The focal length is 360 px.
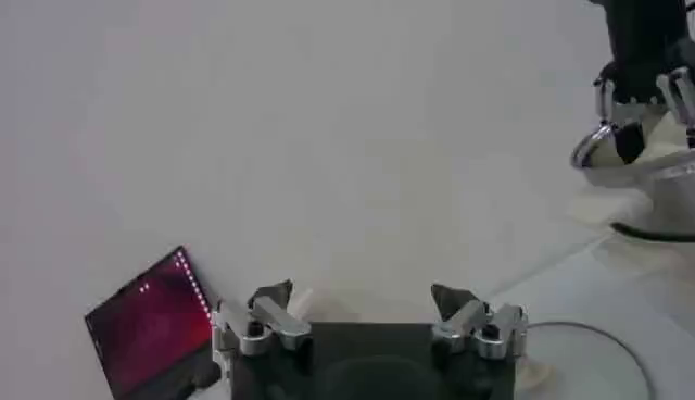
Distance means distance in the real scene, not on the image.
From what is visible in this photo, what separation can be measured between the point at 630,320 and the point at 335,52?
24.44 inches

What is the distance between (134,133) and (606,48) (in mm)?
956

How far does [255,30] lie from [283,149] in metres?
0.240

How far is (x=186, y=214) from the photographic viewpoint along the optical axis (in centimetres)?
84.5

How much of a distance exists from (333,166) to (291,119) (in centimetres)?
13.0

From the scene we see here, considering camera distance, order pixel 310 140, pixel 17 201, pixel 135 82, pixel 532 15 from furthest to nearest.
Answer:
pixel 17 201 → pixel 135 82 → pixel 310 140 → pixel 532 15

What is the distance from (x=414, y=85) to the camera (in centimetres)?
65.9

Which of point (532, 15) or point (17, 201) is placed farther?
point (17, 201)

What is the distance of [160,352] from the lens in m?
0.887

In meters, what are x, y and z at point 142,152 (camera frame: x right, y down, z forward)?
(-0.475, -0.112, 0.837)

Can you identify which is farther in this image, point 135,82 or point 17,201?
point 17,201

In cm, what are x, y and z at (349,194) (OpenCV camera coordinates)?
(0.8, -1.4, 73.7)

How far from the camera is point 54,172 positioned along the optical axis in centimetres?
90.8

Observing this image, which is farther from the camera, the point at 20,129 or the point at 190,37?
the point at 20,129

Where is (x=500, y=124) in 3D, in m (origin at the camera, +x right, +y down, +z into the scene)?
(0.277, -0.136, 0.639)

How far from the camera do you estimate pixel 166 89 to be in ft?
2.587

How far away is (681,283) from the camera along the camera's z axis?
31.8 cm

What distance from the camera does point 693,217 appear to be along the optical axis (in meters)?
0.266

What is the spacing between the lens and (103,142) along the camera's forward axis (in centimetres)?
85.7

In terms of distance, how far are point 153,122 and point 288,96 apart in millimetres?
336

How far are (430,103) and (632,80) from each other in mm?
369

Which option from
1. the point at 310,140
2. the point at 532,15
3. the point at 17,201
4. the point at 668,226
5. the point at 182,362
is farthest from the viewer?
the point at 17,201

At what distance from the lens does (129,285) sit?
36.23 inches
